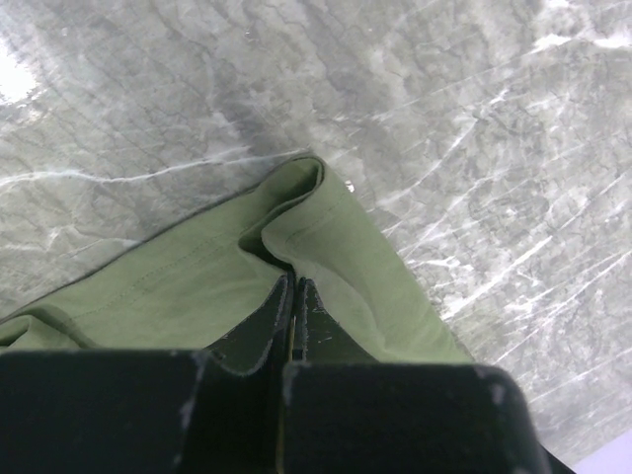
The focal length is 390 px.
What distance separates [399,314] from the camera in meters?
0.241

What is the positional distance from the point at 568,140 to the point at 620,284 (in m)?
0.208

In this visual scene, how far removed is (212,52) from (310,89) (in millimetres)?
41

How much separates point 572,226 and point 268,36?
0.250 meters

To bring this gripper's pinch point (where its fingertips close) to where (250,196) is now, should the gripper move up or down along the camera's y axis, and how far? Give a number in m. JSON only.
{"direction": "up", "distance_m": 0.037}

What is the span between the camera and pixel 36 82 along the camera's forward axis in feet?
0.414

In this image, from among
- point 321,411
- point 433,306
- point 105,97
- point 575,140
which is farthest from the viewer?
point 433,306

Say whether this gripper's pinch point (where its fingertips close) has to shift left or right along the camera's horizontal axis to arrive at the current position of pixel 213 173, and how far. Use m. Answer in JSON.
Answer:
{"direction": "left", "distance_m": 0.037}

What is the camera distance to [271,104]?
156 mm

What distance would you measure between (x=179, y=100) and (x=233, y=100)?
0.020 metres

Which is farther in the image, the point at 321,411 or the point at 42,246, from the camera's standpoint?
the point at 42,246

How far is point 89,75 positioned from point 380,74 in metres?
0.111

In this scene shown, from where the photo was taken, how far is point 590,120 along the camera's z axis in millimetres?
222

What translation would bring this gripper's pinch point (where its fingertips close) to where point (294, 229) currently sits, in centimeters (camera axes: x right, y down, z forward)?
(-0.3, -2.2, 2.9)

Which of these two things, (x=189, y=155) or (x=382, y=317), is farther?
(x=382, y=317)

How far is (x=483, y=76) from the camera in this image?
182mm

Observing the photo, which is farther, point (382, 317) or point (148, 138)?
point (382, 317)

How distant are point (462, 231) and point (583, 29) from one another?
117mm

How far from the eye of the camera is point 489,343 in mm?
327

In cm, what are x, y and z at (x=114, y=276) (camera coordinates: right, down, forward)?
(-8.7, 1.6, 16.8)

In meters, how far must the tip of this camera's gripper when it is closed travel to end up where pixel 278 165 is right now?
0.056

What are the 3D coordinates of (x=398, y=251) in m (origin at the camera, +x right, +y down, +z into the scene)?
(0.049, 0.007, 0.228)

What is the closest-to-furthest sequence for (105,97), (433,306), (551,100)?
(105,97), (551,100), (433,306)

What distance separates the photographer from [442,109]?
184mm

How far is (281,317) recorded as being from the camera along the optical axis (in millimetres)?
102

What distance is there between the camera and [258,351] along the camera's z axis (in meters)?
0.079

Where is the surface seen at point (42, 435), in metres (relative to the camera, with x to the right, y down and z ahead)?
(-0.021, 0.015, 0.030)
